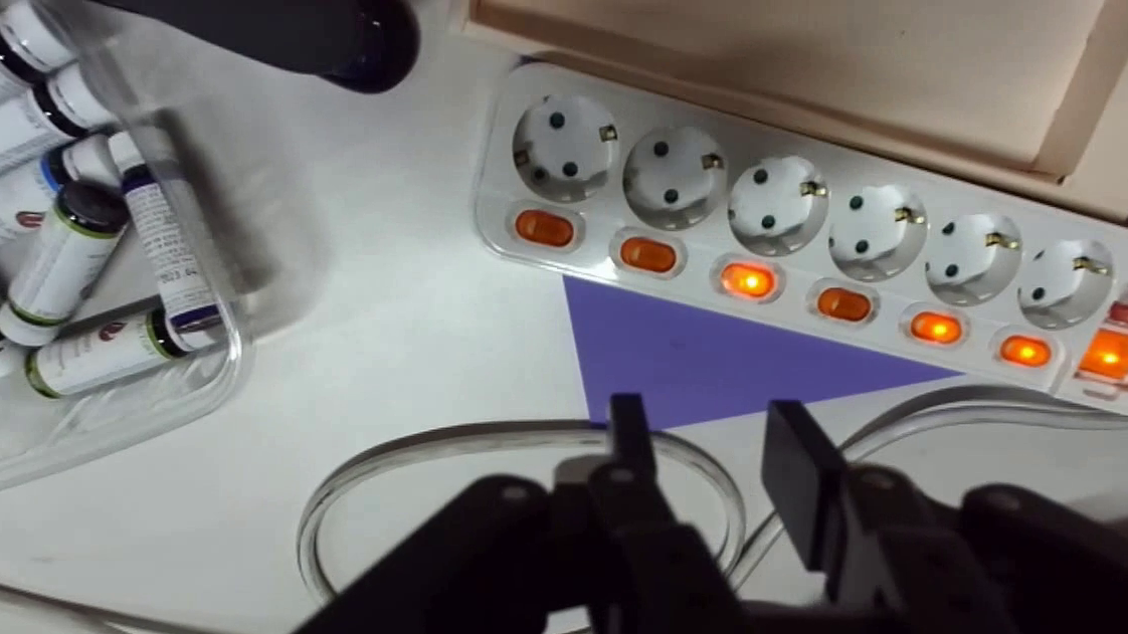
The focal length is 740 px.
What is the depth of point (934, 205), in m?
0.288
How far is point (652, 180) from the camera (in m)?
0.292
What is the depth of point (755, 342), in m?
0.343
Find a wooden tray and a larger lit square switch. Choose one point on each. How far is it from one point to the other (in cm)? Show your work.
Wooden tray: at (1085, 98), depth ≈ 29.7 cm
Larger lit square switch: at (1112, 354), depth ≈ 31.5 cm
Offset across the image ≈ 10.5 cm
Depth offset = 31.5 - 29.7 = 1.8 cm
Distance = sqrt(offset across the image^2 + depth offset^2) = sqrt(10.5^2 + 1.8^2) = 10.7 cm
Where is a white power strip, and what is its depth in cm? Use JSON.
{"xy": [493, 205], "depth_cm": 27.8}
